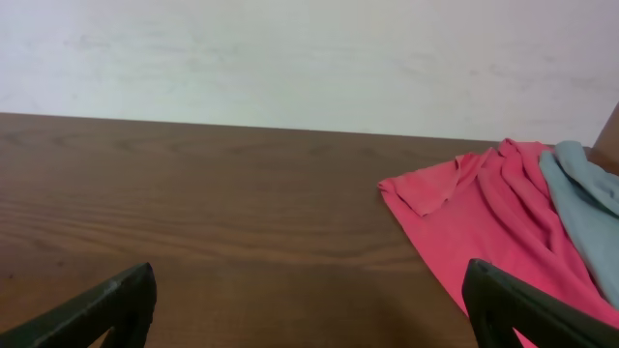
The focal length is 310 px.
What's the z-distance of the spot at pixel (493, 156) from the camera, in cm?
53.2 cm
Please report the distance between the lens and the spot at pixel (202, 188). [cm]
42.8 cm
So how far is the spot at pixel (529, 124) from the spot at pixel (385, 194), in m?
0.375 m
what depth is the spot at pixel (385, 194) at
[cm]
42.6 cm
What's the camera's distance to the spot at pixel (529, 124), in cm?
58.8 cm
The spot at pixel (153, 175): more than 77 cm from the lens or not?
No
